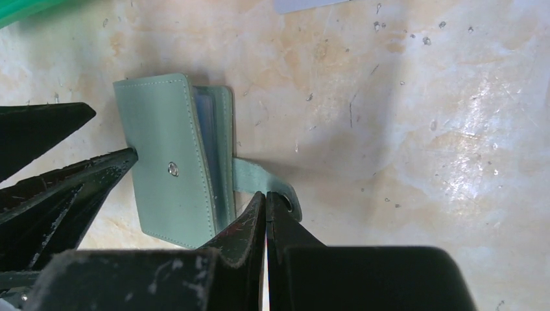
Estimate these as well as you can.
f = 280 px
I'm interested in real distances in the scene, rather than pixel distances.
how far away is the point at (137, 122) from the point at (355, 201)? ~135 millimeters
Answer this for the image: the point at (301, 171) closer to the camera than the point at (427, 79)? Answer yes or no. no
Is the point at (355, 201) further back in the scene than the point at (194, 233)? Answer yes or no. no
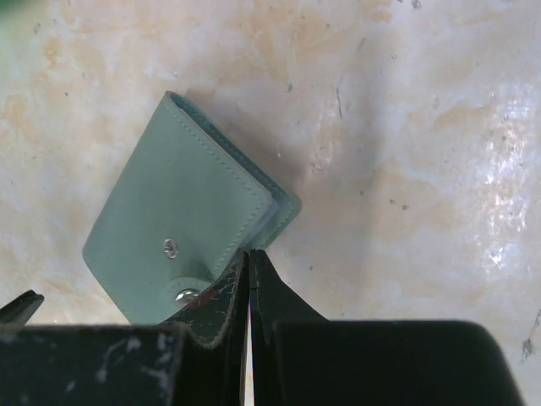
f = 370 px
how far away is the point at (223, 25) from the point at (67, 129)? ~109 millimeters
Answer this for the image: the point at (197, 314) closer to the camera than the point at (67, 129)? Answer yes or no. yes
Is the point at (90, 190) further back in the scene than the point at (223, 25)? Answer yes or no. yes
